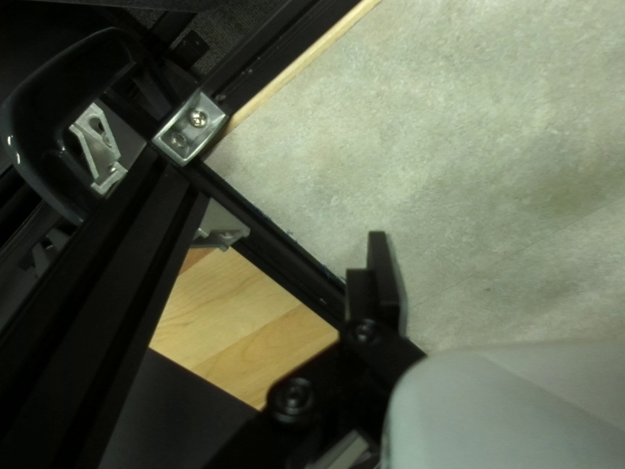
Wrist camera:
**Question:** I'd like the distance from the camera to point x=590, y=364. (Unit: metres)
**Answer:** 0.075m

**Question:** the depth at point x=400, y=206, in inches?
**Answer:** 10.4in

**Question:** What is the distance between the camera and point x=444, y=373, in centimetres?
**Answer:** 7.6cm

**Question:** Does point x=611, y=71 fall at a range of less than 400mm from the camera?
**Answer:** yes

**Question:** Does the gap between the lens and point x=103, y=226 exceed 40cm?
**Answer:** no

